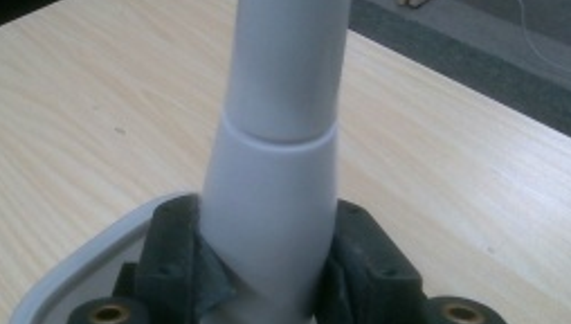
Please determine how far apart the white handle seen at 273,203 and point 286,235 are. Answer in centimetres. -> 0.7 cm
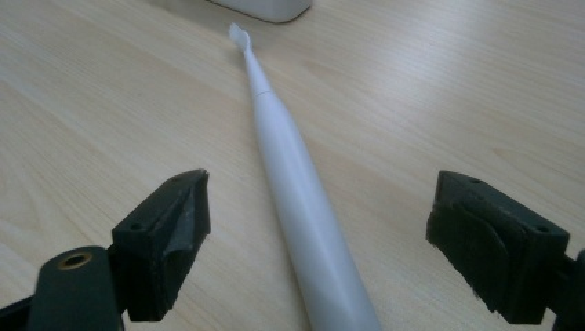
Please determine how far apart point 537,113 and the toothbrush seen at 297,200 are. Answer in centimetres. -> 18.9 cm
